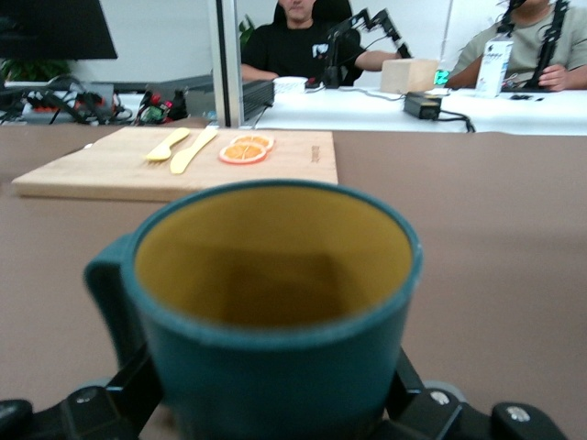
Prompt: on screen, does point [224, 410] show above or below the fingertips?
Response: below

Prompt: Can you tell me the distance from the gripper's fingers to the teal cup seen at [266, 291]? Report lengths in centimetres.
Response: 3.6

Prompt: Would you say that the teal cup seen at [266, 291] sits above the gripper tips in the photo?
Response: yes

